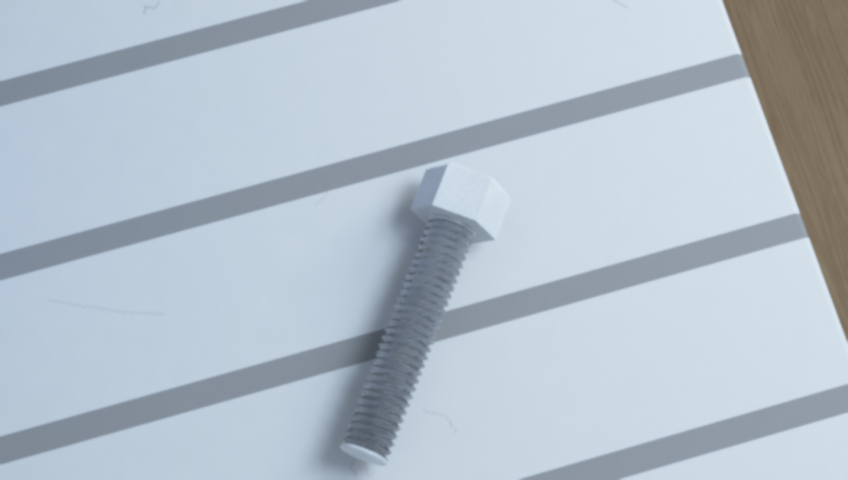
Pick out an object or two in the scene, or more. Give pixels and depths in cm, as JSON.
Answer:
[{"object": "bolt", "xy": [450, 229], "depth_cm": 59.1}]

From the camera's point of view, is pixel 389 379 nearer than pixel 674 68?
Yes

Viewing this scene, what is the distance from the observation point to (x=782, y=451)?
591 mm

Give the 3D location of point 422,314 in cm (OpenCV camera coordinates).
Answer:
(0.0, 2.3, 58.3)

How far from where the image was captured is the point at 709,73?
2.058 ft

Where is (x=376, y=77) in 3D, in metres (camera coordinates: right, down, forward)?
(-0.016, -0.054, 0.625)

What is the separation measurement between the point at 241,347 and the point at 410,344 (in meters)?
0.056

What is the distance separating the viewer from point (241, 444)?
590mm

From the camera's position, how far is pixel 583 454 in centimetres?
59.0

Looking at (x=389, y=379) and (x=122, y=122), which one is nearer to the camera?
(x=389, y=379)

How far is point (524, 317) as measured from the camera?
603 mm

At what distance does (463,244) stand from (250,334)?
0.241ft

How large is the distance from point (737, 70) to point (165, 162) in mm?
191

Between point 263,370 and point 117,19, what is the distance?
0.130 meters

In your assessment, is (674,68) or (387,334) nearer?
(387,334)

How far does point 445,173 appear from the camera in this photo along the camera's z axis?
0.590m

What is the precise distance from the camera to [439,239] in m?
0.589

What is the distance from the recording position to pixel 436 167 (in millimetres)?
597
